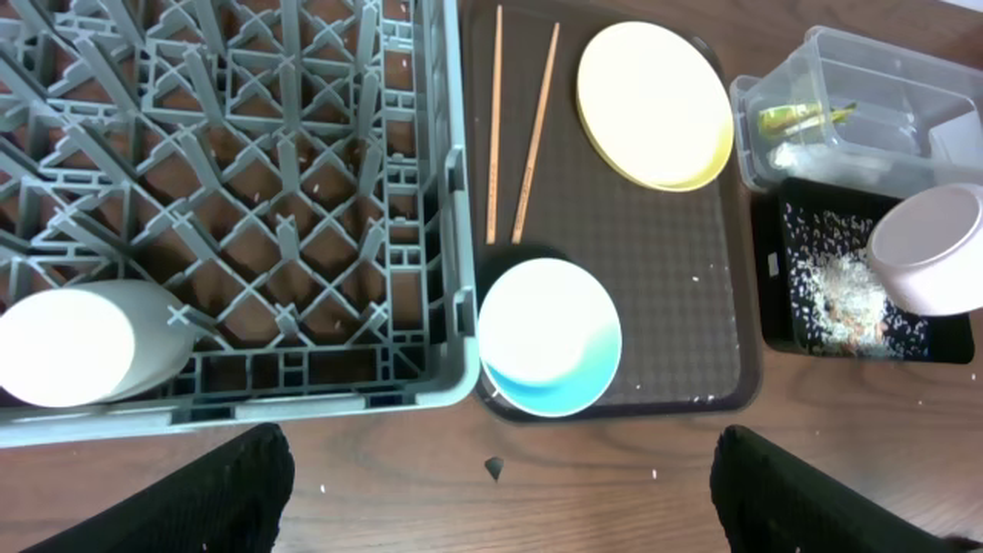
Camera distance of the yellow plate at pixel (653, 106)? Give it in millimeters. 518mm from the camera.
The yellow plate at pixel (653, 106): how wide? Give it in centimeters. Looks like 18.4cm.
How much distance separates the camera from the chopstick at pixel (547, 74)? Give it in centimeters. 48.3cm.
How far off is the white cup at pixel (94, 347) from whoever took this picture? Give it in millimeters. The camera is 240mm from the white cup at pixel (94, 347).
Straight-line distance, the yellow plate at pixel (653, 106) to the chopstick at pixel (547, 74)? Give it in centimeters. Estimated: 12.1cm.
